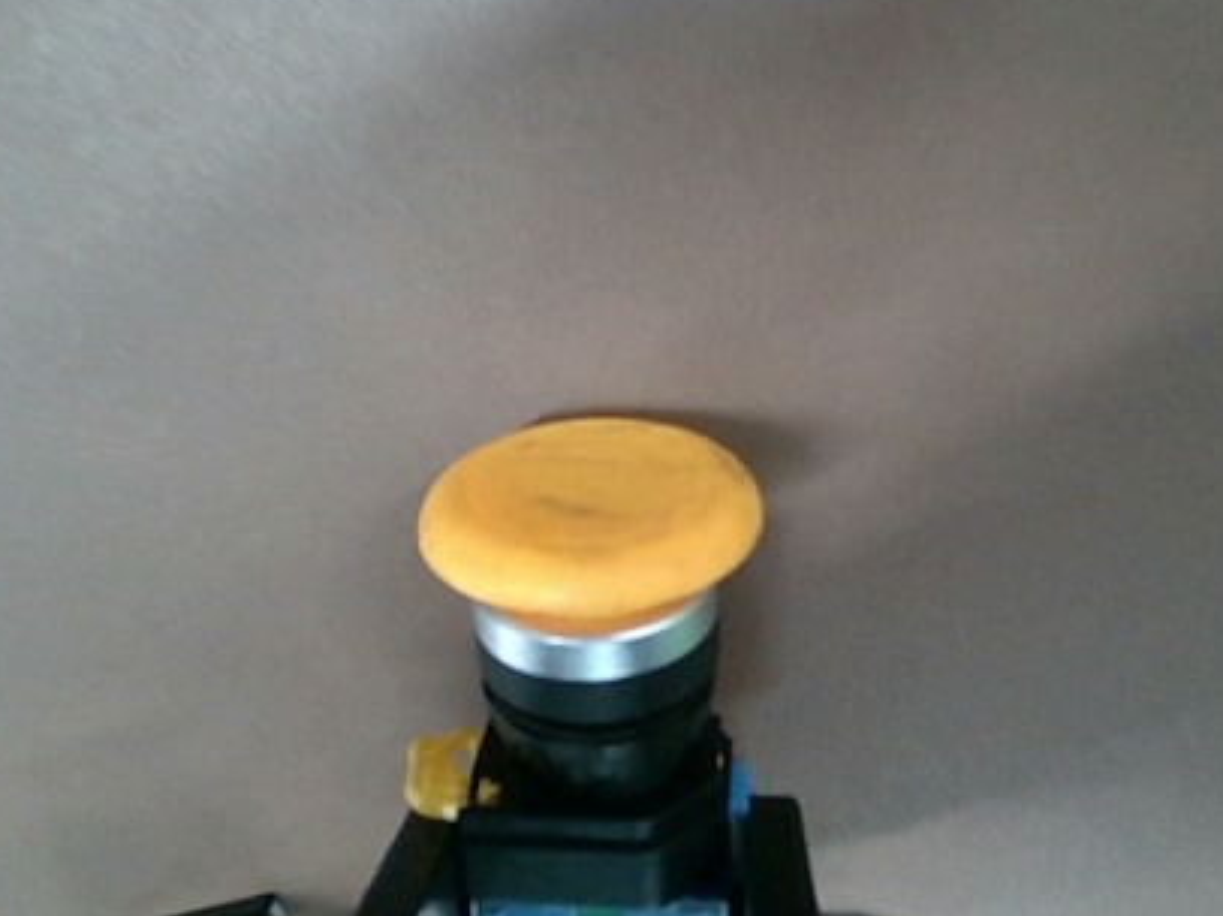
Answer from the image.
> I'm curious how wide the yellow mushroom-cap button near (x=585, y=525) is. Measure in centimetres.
3.8 cm
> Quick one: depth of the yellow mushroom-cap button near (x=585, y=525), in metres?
0.127 m
